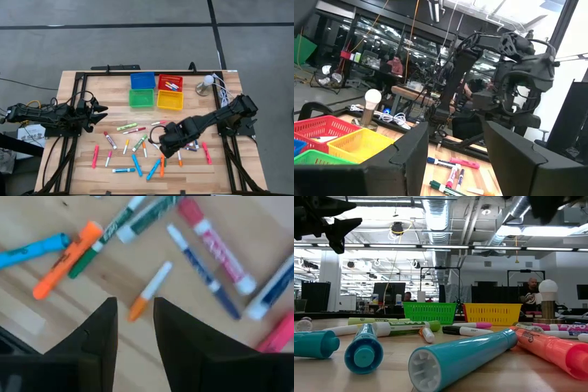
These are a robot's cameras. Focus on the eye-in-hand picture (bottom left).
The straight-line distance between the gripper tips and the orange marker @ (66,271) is 0.170 m.
